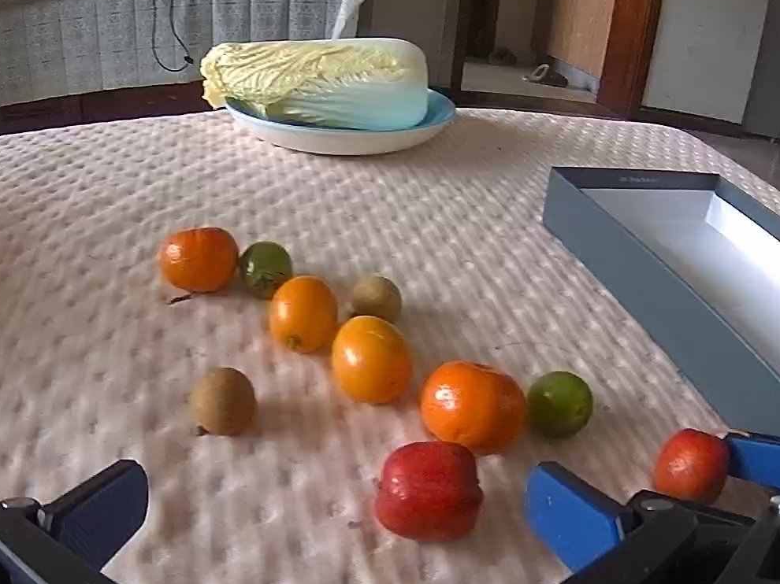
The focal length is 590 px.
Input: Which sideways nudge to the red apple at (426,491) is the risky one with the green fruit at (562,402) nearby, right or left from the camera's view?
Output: Right
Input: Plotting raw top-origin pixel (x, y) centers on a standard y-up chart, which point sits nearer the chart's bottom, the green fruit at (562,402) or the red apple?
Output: The green fruit
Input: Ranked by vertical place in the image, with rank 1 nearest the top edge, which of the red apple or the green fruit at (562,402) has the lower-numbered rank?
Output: The green fruit
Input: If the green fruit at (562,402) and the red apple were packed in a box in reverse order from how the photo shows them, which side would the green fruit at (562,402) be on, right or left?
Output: Left
